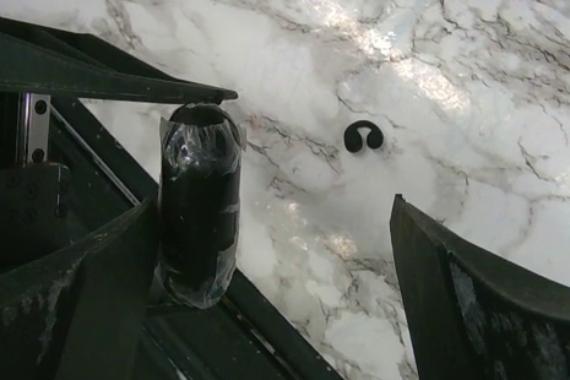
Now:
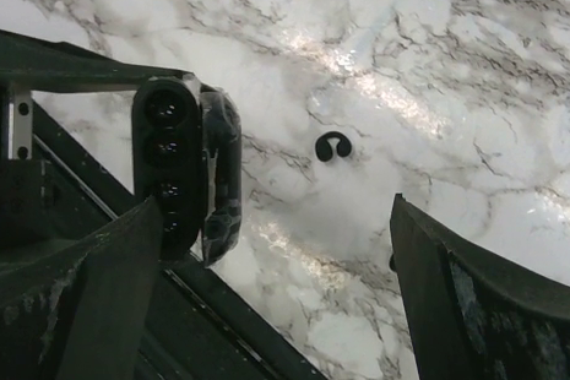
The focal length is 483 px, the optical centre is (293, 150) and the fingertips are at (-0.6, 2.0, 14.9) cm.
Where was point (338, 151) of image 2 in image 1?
[369, 142]
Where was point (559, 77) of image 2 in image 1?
out of view
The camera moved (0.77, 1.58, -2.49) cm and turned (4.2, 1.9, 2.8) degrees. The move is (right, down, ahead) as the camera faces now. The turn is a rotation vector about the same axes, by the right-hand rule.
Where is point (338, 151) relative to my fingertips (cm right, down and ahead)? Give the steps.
In image 1: (369, 142)
Lens distortion: small
Corrected for the turn = (369, 142) rotated by (-4.2, -1.9, -2.8) degrees = (353, 174)
Disparity in y = 174 - 151 = 23 px
Pixels from centre = 174 - 150 = 24 px
Depth = (focal length * move down - pixels from centre * move ahead) / disparity = (483 * 1.58 - 24 * (-2.49)) / 23 = (763.14 - (-59.76)) / 23 = 822.9 / 23 = 35.8 cm
Right of the camera = (x - centre x) * depth / focal length = (338 - 293) * 35.8 / 483 = 3.3 cm
Down from the camera = (y - centre y) * depth / focal length = (151 - 150) * 35.8 / 483 = 0.1 cm
Offset = (right, down, depth) - fingertips = (3.3, 0.1, 35.8) - (-0.6, 2.0, 14.9) = (3.9, -1.9, 20.9) cm
Is that point where the fingertips would close? no
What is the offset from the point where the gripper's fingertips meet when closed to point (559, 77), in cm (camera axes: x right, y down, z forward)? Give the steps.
In image 1: out of view, so can't triangulate
Estimated depth ~ 32.0 cm
Right of the camera ~ 17.8 cm
Down from the camera ~ -4.9 cm
Offset = (right, down, depth) - fingertips = (17.8, -4.9, 32.0) - (-0.6, 2.0, 14.9) = (18.4, -6.9, 17.1) cm
Is that point where the fingertips would close? no
